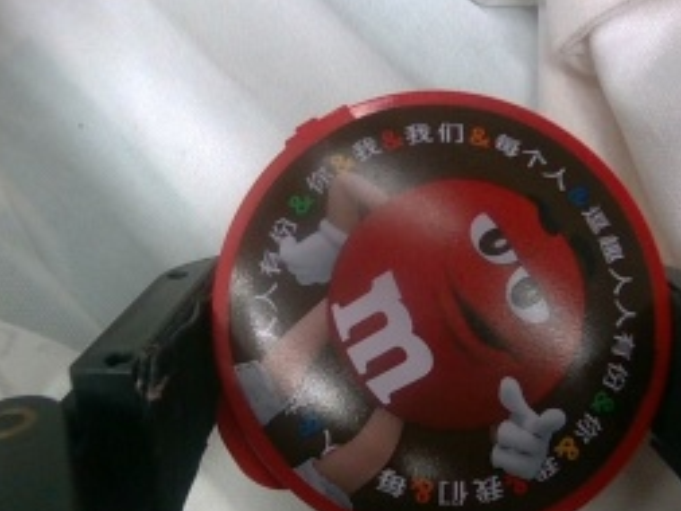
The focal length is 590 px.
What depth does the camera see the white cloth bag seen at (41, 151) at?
Its depth is about 0.161 metres.

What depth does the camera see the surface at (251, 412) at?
Its depth is about 0.067 metres.

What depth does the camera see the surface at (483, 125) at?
Its depth is about 0.071 metres.

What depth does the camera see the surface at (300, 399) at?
Its depth is about 0.066 metres.

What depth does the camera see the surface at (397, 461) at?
Its depth is about 0.074 metres.

